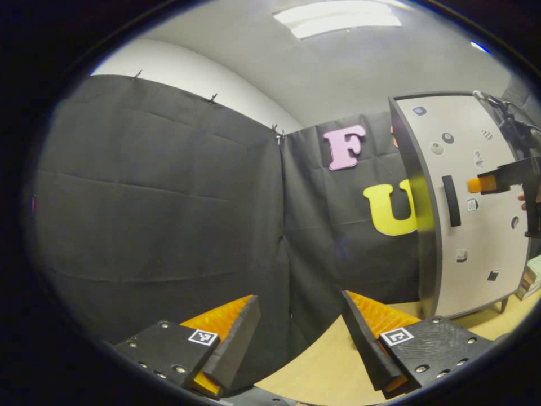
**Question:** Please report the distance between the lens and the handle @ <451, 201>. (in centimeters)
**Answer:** 27.8 centimeters

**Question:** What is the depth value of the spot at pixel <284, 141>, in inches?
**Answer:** 51.2 inches

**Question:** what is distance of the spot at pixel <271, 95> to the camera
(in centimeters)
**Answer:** 206.7 centimeters

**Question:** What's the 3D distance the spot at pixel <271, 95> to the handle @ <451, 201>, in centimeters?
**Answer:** 249.4 centimeters

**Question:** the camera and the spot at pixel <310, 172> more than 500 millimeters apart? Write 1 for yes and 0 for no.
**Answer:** 1

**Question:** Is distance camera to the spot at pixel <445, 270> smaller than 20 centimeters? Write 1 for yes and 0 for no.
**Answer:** 0

